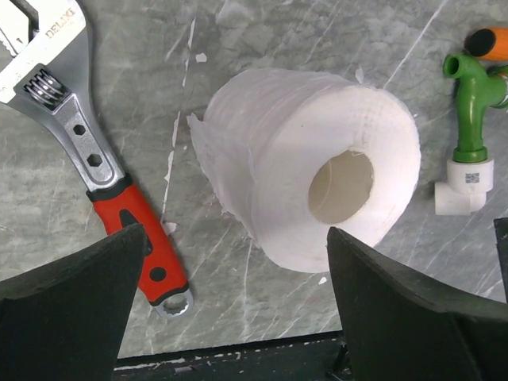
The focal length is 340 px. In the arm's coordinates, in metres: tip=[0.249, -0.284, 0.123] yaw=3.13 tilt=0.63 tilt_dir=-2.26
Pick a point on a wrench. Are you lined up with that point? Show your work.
Wrench: at (40, 85)
Spot straight below the gripper: (175, 159)
Error right in the image ≈ -0.073 m
Error up in the image ≈ 0.054 m
Image right, in the arm's axes = (cos(yaw), sin(yaw)) = (cos(3.13), sin(3.13)) = (-1.000, 0.012)
Image up, in the arm's axes = (-sin(yaw), cos(yaw)) = (-0.012, -1.000)
Move = error right * image right + error up * image up = -0.073 * (-1.000, 0.012) + 0.054 * (-0.012, -1.000) = (0.072, -0.055) m
Goal = tip + move = (0.249, -0.284) + (0.072, -0.055) = (0.321, -0.339) m
Distance to move = sqrt(0.072^2 + (-0.055)^2) = 0.091 m
Lined up (within 0.02 m)? 0.091 >= 0.02, so no
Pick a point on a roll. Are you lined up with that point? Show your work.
Roll: at (305, 136)
Spot straight below the gripper: (175, 159)
Error right in the image ≈ 0.037 m
Error up in the image ≈ 0.037 m
Image right, in the arm's axes = (cos(yaw), sin(yaw)) = (cos(3.13), sin(3.13)) = (-1.000, 0.012)
Image up, in the arm's axes = (-sin(yaw), cos(yaw)) = (-0.012, -1.000)
Move = error right * image right + error up * image up = 0.037 * (-1.000, 0.012) + 0.037 * (-0.012, -1.000) = (-0.037, -0.037) m
Goal = tip + move = (0.249, -0.284) + (-0.037, -0.037) = (0.212, -0.321) m
Distance to move = sqrt((-0.037)^2 + (-0.037)^2) = 0.052 m
Lined up (within 0.02 m)? 0.052 >= 0.02, so no
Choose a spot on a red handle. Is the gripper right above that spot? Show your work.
Red handle: at (122, 206)
Spot straight below the gripper: (175, 159)
Error right in the image ≈ -0.041 m
Error up in the image ≈ -0.023 m
Image right, in the arm's axes = (cos(yaw), sin(yaw)) = (cos(3.13), sin(3.13)) = (-1.000, 0.012)
Image up, in the arm's axes = (-sin(yaw), cos(yaw)) = (-0.012, -1.000)
Move = error right * image right + error up * image up = -0.041 * (-1.000, 0.012) + (-0.023) * (-0.012, -1.000) = (0.041, 0.023) m
Goal = tip + move = (0.249, -0.284) + (0.041, 0.023) = (0.290, -0.261) m
Distance to move = sqrt(0.041^2 + 0.023^2) = 0.047 m
Lined up (within 0.02 m)? 0.047 >= 0.02, so no
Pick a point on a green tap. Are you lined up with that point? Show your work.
Green tap: at (503, 87)
Spot straight below the gripper: (175, 159)
Error right in the image ≈ 0.278 m
Error up in the image ≈ 0.045 m
Image right, in the arm's axes = (cos(yaw), sin(yaw)) = (cos(3.13), sin(3.13)) = (-1.000, 0.012)
Image up, in the arm's axes = (-sin(yaw), cos(yaw)) = (-0.012, -1.000)
Move = error right * image right + error up * image up = 0.278 * (-1.000, 0.012) + 0.045 * (-0.012, -1.000) = (-0.279, -0.042) m
Goal = tip + move = (0.249, -0.284) + (-0.279, -0.042) = (-0.030, -0.326) m
Distance to move = sqrt((-0.279)^2 + (-0.042)^2) = 0.282 m
Lined up (within 0.02 m)? 0.282 >= 0.02, so no
